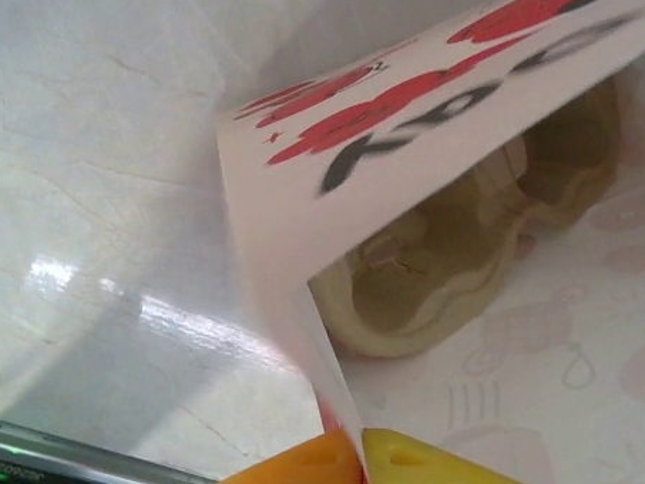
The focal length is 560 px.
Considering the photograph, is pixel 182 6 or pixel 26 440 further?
pixel 26 440

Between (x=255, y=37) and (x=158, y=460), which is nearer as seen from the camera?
(x=255, y=37)

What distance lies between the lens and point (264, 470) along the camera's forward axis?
0.245 ft

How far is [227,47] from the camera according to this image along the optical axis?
292 mm

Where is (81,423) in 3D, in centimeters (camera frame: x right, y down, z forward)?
(-14.1, 10.7, 33.5)

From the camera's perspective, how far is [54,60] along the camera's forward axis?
0.28 m

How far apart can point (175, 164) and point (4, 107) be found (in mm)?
85

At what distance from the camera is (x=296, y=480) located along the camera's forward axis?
0.236 feet

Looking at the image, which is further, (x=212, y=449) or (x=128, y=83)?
(x=212, y=449)

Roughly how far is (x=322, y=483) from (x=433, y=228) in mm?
198

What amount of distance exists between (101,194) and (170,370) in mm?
109

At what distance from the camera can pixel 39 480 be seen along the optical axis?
338mm

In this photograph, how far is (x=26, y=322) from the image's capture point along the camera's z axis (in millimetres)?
314

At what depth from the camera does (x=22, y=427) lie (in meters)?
0.33

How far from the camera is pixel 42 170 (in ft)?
0.97

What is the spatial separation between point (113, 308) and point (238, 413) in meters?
0.10

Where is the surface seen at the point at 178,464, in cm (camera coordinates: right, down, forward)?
(-8.9, 13.9, 35.1)
